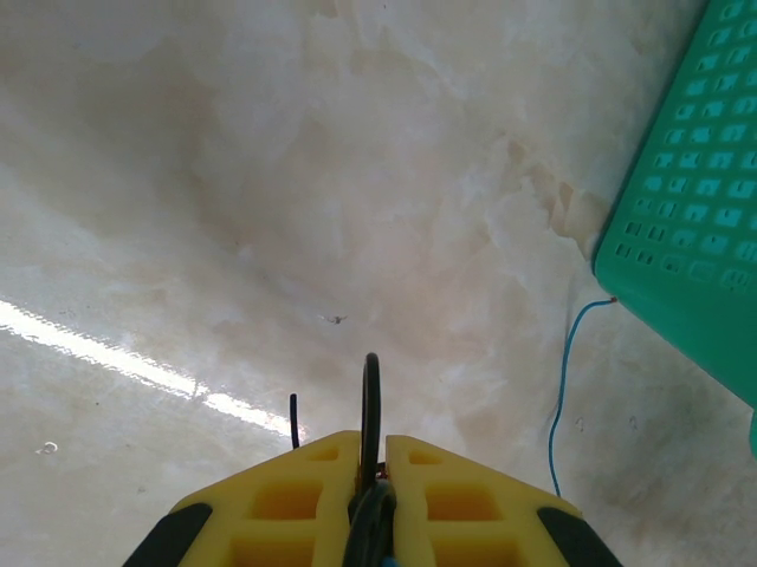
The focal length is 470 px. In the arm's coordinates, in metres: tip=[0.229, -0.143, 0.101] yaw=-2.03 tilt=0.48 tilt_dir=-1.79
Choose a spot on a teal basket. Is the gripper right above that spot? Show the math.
Teal basket: at (677, 253)
Going straight down, the gripper lands at: (263, 306)
Error right in the picture: about 0.152 m
Error up in the picture: about 0.015 m
Picture right, in the arm's axes = (cos(yaw), sin(yaw)) = (cos(-2.03), sin(-2.03)) = (-0.443, -0.896)
Picture up, in the arm's axes = (-sin(yaw), cos(yaw)) = (0.896, -0.443)
Move = error right * picture right + error up * picture up = 0.152 * (-0.443, -0.896) + 0.015 * (0.896, -0.443) = (-0.054, -0.143) m
Target = tip + move = (0.229, -0.143) + (-0.054, -0.143) = (0.175, -0.286) m
Length of the move = sqrt((-0.054)^2 + (-0.143)^2) = 0.153 m
Lined up (within 0.02 m)? 0.153 >= 0.02, so no
